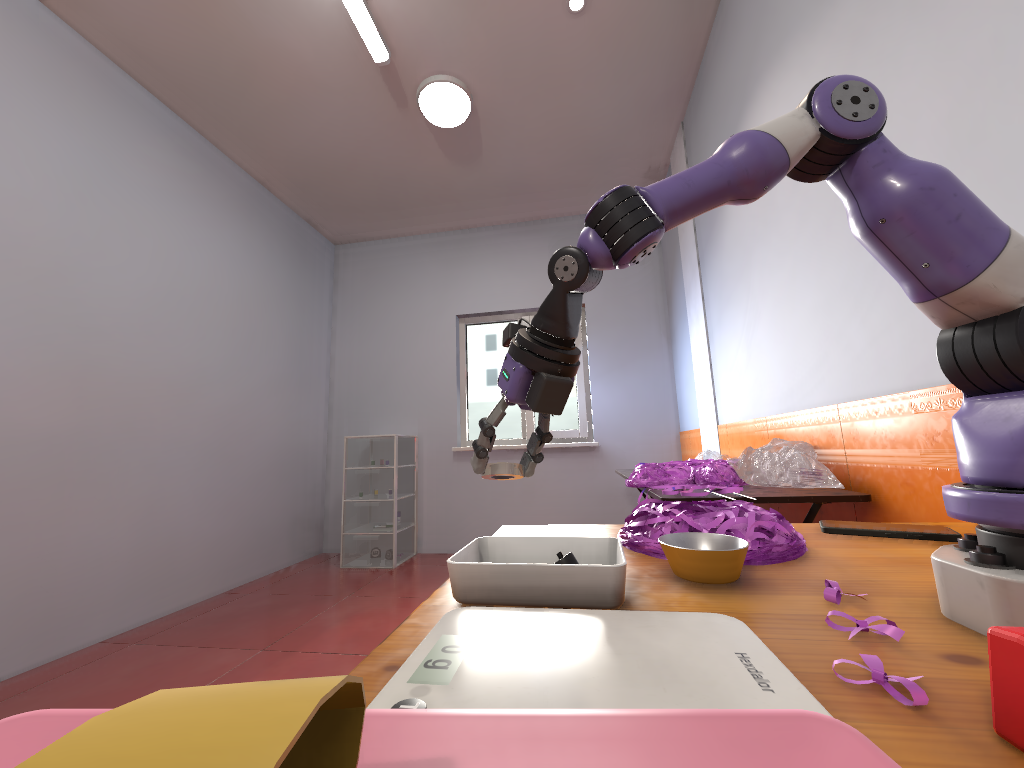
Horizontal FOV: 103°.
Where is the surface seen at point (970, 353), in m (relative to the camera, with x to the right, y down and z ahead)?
(0.363, -0.024, 0.321)

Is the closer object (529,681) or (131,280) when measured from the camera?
(529,681)

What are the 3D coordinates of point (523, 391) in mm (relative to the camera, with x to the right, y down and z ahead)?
(11, 7, 376)

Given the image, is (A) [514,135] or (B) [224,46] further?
(A) [514,135]

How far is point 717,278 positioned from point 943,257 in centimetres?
184.4

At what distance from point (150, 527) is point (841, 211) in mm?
2960

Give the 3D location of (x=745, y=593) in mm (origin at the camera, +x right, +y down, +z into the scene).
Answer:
(223, 200, 388)

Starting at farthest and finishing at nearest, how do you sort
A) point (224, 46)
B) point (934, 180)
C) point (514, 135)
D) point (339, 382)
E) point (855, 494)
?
point (339, 382) → point (514, 135) → point (224, 46) → point (855, 494) → point (934, 180)

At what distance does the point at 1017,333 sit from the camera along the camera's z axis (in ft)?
0.957

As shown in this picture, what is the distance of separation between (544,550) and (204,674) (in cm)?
167.9

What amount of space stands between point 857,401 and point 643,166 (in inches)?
90.15

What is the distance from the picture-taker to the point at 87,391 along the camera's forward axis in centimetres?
172.9

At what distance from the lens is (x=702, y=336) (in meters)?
2.227

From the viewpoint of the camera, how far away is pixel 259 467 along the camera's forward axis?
2624mm

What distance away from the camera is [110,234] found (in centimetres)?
185.3

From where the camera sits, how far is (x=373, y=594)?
2191 mm

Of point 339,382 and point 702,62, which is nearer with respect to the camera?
point 702,62

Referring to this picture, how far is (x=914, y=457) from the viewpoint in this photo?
0.863 metres

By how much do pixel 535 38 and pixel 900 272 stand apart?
7.056 feet

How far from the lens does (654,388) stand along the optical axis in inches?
117.04

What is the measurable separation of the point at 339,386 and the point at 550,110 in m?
2.532

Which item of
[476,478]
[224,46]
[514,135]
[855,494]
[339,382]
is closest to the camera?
[855,494]

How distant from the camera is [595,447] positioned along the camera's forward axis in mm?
2977
